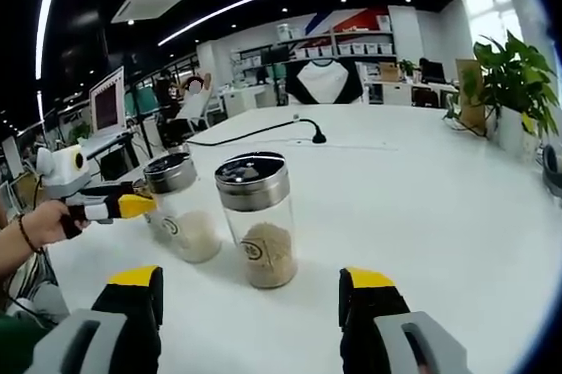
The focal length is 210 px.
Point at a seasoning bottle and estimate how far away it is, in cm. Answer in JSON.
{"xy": [251, 181], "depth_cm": 13.7}
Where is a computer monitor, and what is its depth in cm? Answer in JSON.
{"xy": [107, 93], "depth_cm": 65.1}
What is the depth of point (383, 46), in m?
3.197
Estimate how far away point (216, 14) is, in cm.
342.9
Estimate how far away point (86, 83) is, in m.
3.712
